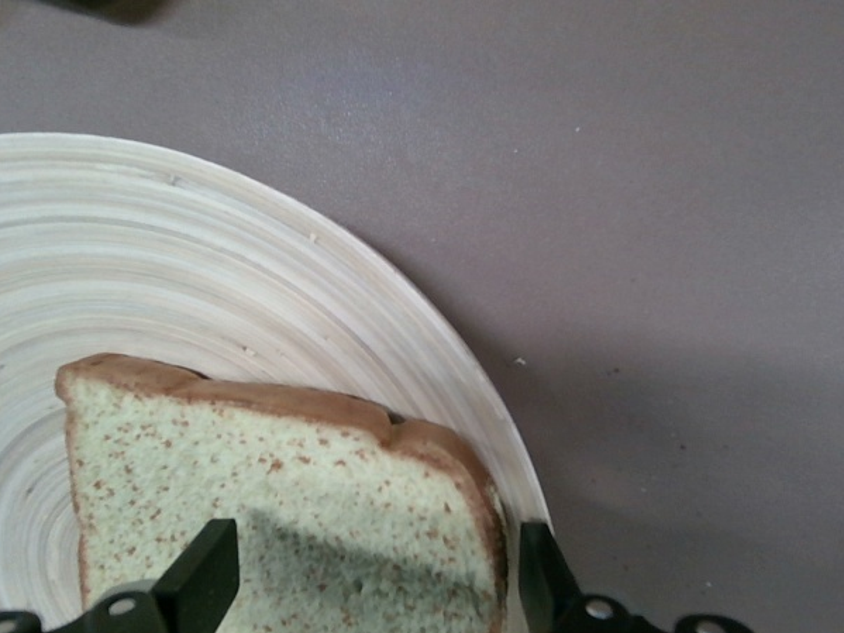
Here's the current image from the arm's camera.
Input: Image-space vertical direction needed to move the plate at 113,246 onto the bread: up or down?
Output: down
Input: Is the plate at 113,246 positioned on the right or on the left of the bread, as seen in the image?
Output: left
